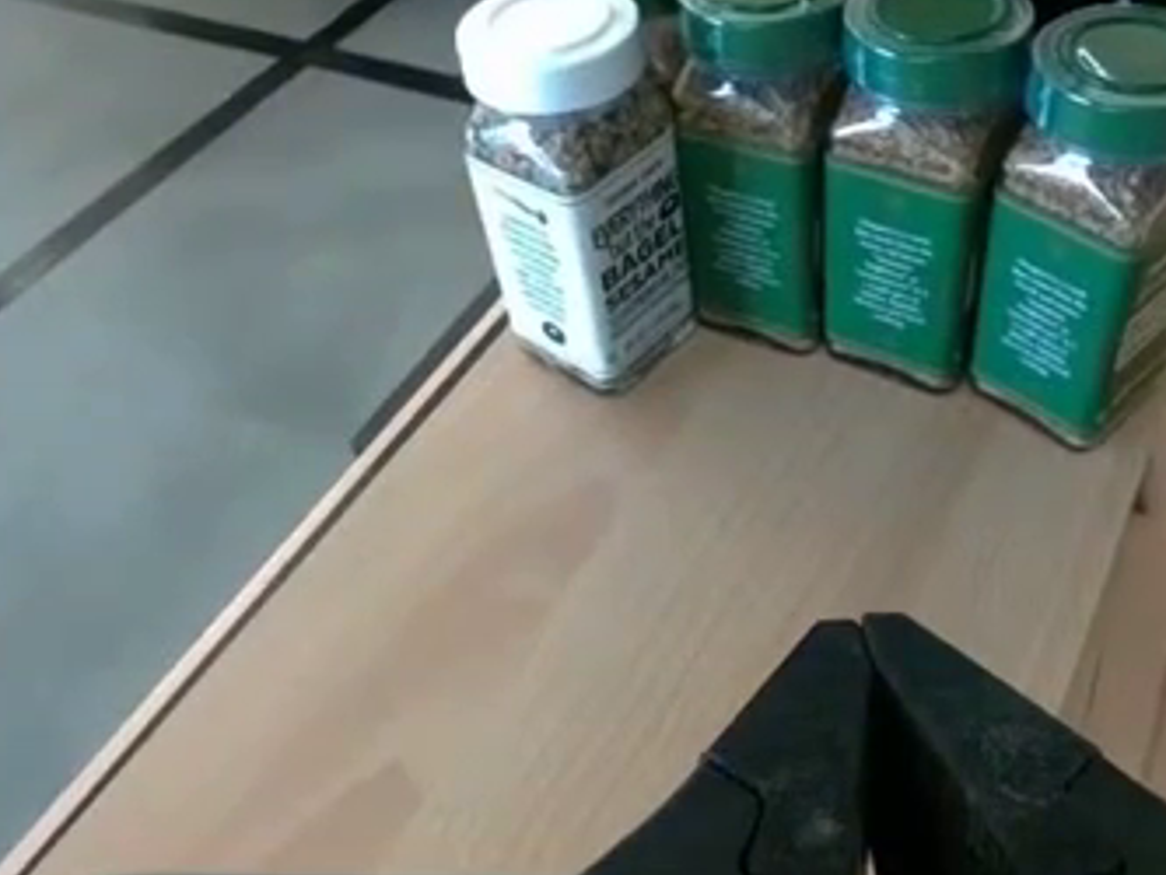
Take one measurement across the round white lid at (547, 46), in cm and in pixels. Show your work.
Real size ≈ 4.3 cm
Edge pixels: (458, 59), (638, 34)
Size in pixels = √((638 - 458)² + (59 - 34)²) = 182 px
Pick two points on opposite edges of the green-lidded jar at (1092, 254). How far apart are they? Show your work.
Real size ≈ 10.9 cm
Edge pixels: (1052, 430), (1150, 7)
Size in pixels = √((1150 - 1052)² + (430 - 7)²) = 434 px
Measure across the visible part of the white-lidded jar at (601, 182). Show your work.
Real size ≈ 5.2 cm
Edge pixels: (478, 196), (673, 175)
Size in pixels = √((673 - 478)² + (196 - 175)²) = 196 px
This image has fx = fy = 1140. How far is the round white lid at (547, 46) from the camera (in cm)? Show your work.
Distance from the camera = focal length × real size / size in pixels = 1140 × 4.3 / 182 = 26.9 cm
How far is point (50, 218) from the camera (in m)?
1.868
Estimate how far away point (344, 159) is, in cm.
192.8
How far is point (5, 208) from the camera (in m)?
1.900
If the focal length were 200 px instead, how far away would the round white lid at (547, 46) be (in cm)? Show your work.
Distance from the camera = focal length × real size / size in pixels = 200 × 4.3 / 182 = 4.7 cm
